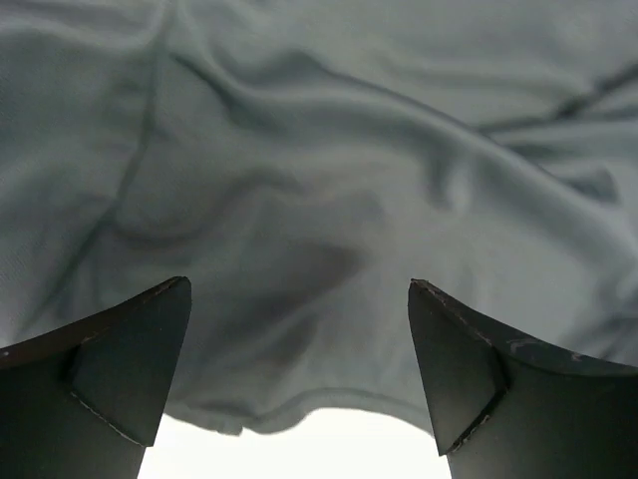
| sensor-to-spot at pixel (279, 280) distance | 7.3 inches |
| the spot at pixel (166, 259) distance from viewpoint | 6.5 inches |
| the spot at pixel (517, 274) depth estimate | 9.3 inches |
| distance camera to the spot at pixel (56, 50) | 4.9 inches |
